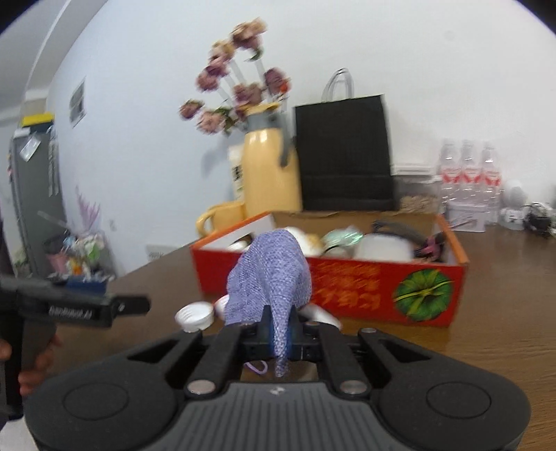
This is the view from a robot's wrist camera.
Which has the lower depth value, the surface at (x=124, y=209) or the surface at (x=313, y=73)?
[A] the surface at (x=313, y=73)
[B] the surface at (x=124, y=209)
A
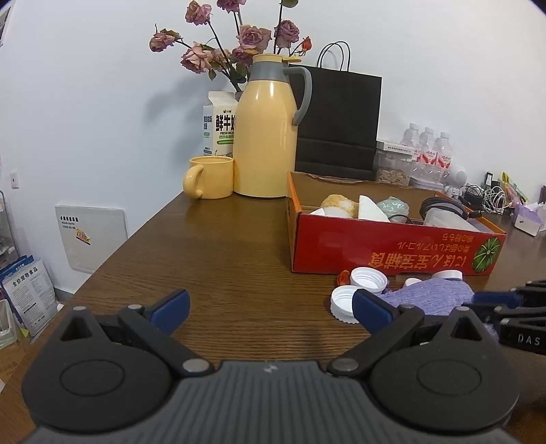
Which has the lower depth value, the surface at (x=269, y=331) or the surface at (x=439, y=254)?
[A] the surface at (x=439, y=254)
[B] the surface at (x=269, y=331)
B
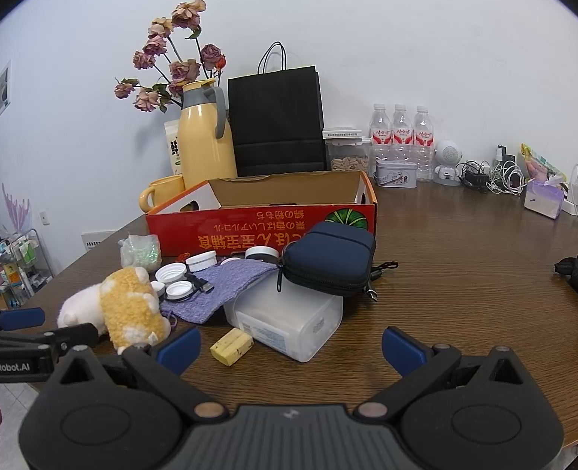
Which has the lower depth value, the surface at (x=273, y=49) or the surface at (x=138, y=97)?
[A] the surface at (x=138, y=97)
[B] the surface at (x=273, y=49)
A
